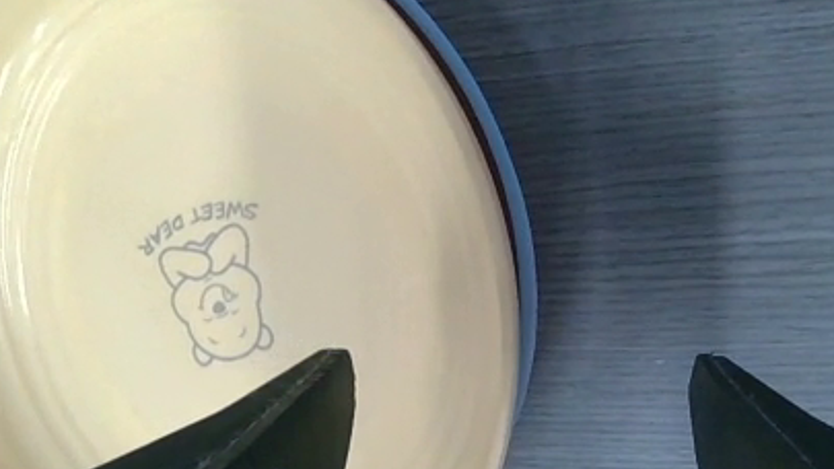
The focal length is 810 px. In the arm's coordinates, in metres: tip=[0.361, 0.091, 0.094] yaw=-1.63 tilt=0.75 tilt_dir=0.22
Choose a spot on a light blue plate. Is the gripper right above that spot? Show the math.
Light blue plate: pixel (524, 284)
Spot straight below the gripper: (590, 294)
Gap right in the image ≈ -0.009 m
Gap up in the image ≈ 0.010 m
Image right, in the arm's axes = (cos(yaw), sin(yaw)) = (cos(-1.63), sin(-1.63)) = (-0.059, -0.998)
Image up, in the arm's axes = (-sin(yaw), cos(yaw)) = (0.998, -0.059)
Move = gap right · image right + gap up · image up = -0.009 · (-0.059, -0.998) + 0.010 · (0.998, -0.059) = (0.011, 0.008) m
New position = tip + move = (0.361, 0.091) + (0.011, 0.008) = (0.372, 0.099) m
Distance to move = √(0.011² + 0.008²) = 0.014 m
Lined up (within 0.02 m)? 0.014 < 0.02, so yes
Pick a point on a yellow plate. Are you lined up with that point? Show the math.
Yellow plate: pixel (182, 235)
Spot straight below the gripper: (590, 294)
Gap right in the image ≈ -0.114 m
Gap up in the image ≈ 0.014 m
Image right, in the arm's axes = (cos(yaw), sin(yaw)) = (cos(-1.63), sin(-1.63)) = (-0.059, -0.998)
Image up, in the arm's axes = (-sin(yaw), cos(yaw)) = (0.998, -0.059)
Move = gap right · image right + gap up · image up = -0.114 · (-0.059, -0.998) + 0.014 · (0.998, -0.059) = (0.021, 0.113) m
New position = tip + move = (0.361, 0.091) + (0.021, 0.113) = (0.382, 0.204) m
Distance to move = √(0.021² + 0.113²) = 0.115 m
Lined up (within 0.02 m)? 0.115 ≥ 0.02, so no
